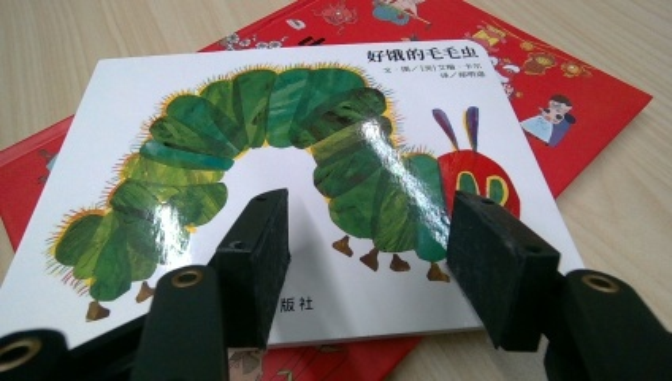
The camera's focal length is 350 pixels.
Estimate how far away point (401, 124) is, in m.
0.136
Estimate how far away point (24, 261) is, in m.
0.109
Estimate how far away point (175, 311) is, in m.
0.053
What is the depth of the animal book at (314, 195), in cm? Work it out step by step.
Real span ≈ 17.8 cm
Opposite edges: (36, 212), (544, 181)
Span in pixels = √((544 - 36)² + (212 - 181)²) = 509 px
Depth = focal length × real span / span in pixels = 350 × 17.8 / 509 = 12.2 cm
